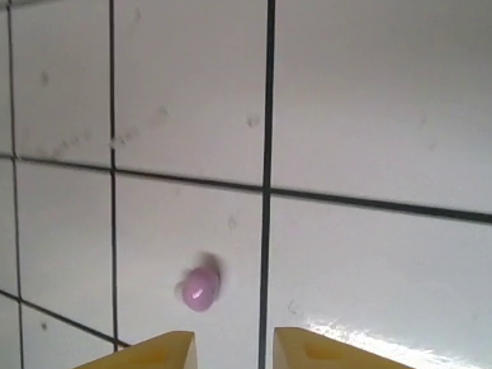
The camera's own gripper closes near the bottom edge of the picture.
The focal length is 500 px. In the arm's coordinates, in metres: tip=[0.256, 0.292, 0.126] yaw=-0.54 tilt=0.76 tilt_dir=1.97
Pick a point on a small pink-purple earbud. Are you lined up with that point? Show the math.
Small pink-purple earbud: pixel (200, 285)
Going straight down, the gripper lands at: (422, 249)
Offset right in the picture ≈ -0.100 m
Offset up in the picture ≈ -0.026 m
Picture right, in the arm's axes = (cos(yaw), sin(yaw)) = (cos(-0.54), sin(-0.54)) = (0.858, -0.514)
Picture up, in the arm's axes = (-sin(yaw), cos(yaw)) = (0.514, 0.858)
Move = offset right × picture right + offset up × picture up = -0.100 × (0.858, -0.514) + (-0.026) × (0.514, 0.858) = (-0.099, 0.029) m
New position = tip + move = (0.256, 0.292) + (-0.099, 0.029) = (0.157, 0.321) m
Length of the move = √((-0.099)² + 0.029²) = 0.103 m
Lined up (within 0.02 m)? 0.103 ≥ 0.02, so no
